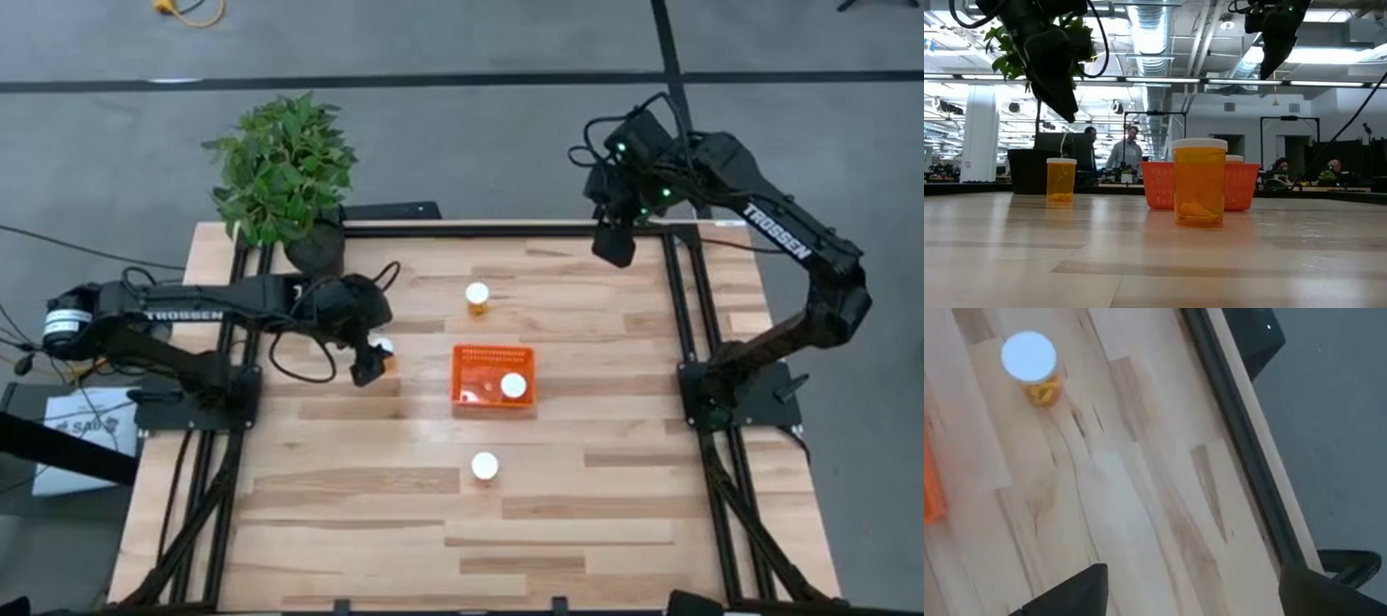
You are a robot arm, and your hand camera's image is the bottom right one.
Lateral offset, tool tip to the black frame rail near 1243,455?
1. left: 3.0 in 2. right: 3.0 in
2
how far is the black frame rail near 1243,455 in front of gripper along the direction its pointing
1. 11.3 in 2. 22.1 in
1
